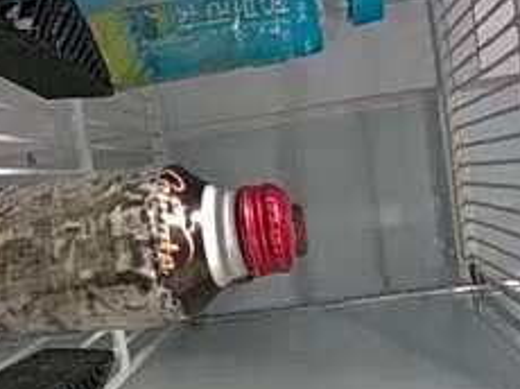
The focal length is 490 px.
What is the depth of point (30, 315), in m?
0.189
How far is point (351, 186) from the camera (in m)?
0.491
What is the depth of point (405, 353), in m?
0.325
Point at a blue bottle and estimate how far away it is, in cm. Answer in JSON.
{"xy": [215, 23], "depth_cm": 31.2}
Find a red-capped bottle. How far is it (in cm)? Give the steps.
Location: (71, 249)
Opposite edges: (123, 171), (134, 329)
Span in the image = √((134 - 123)² + (329 - 171)²) = 158 px
Physical span ≈ 6.3 cm
Distance = focal length × physical span / span in the image = 490 × 6.3 / 158 = 19.5 cm
